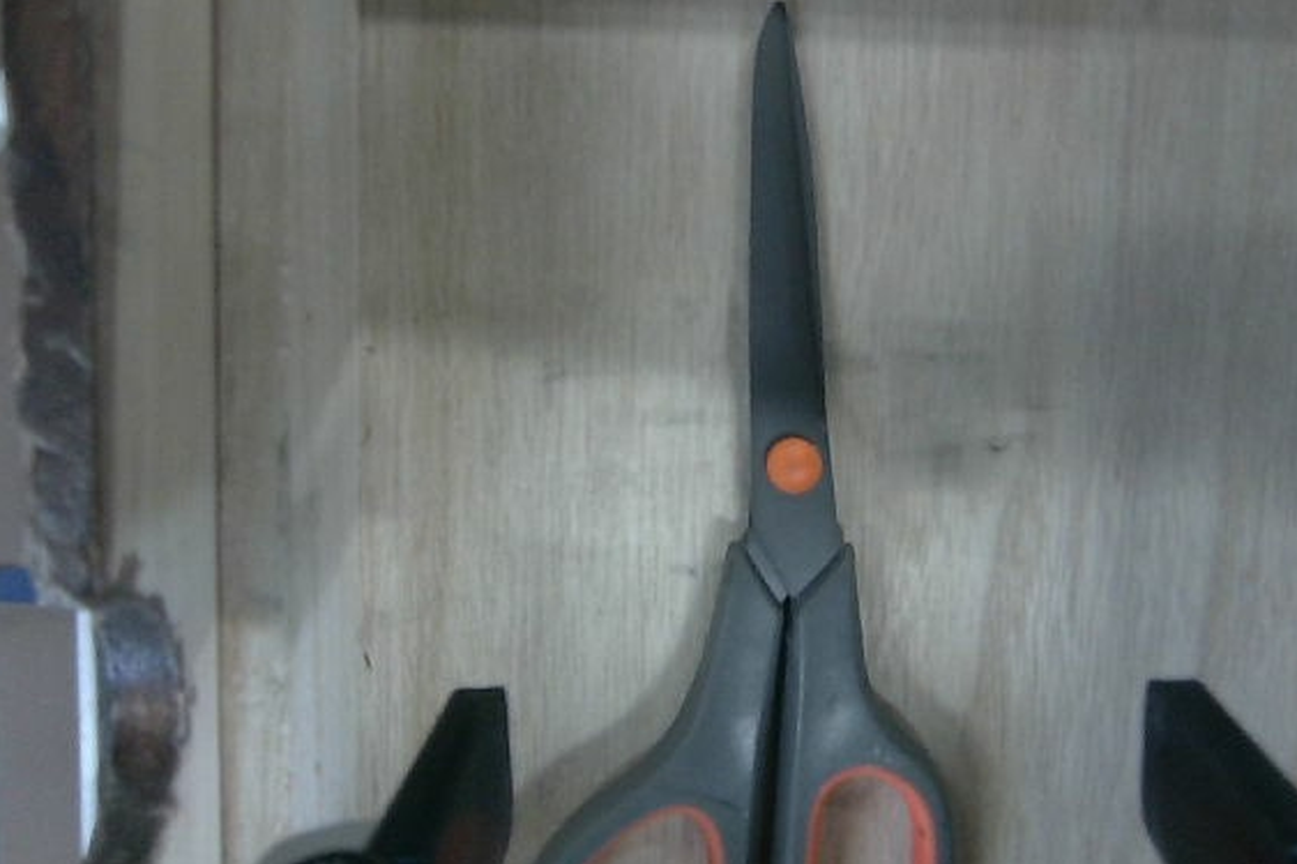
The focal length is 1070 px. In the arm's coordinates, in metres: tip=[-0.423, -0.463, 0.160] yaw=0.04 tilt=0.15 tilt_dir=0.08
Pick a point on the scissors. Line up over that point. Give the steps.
Scissors: pixel (784, 722)
Spot straight below the gripper: (777, 629)
Offset right in the image: about 0.001 m
Offset up in the image: about -0.017 m
Image right, in the arm's axes = (cos(yaw), sin(yaw)) = (cos(0.04), sin(0.04)) = (0.999, 0.040)
Image up, in the arm's axes = (-sin(yaw), cos(yaw)) = (-0.040, 0.999)
Move = offset right * image right + offset up * image up = 0.001 * (0.999, 0.040) + (-0.017) * (-0.040, 0.999) = (0.002, -0.017) m
Target = tip + move = (-0.423, -0.463) + (0.002, -0.017) = (-0.421, -0.480) m
Distance to move = sqrt(0.002^2 + (-0.017)^2) = 0.017 m
Already lined up (within 0.02 m)? 0.017 < 0.02, so yes
